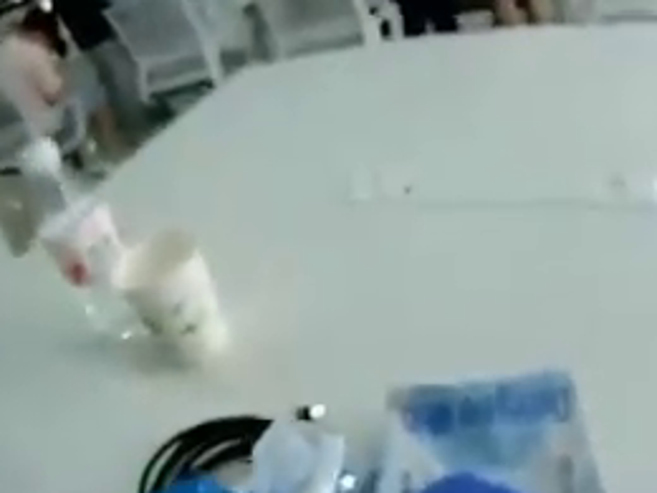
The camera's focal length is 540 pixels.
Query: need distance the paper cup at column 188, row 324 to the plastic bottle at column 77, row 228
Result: 11.4 cm
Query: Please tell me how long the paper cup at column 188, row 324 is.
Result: 9.9 cm
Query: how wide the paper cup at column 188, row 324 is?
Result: 5.6 cm
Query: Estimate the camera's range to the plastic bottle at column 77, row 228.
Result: 38.4 cm
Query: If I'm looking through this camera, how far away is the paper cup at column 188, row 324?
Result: 36.4 cm
